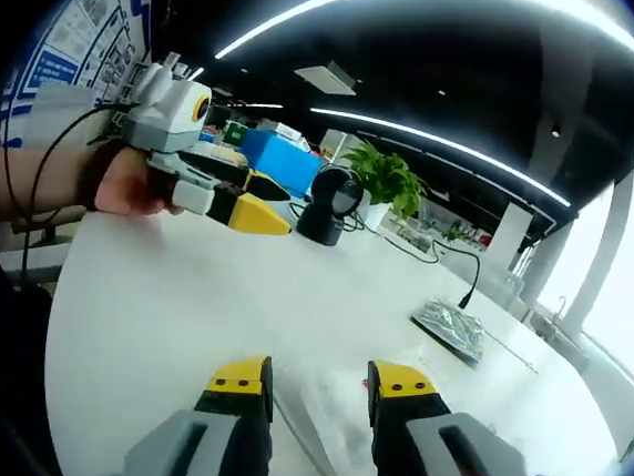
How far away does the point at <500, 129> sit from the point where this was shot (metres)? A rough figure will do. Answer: 2.27 m
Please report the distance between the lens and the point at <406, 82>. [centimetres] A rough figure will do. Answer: 270 cm
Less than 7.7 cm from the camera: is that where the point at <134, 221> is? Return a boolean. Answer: false
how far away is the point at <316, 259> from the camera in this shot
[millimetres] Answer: 326 mm
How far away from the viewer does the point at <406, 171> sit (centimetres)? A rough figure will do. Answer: 79 cm
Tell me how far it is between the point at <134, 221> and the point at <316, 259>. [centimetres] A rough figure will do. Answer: 24 cm
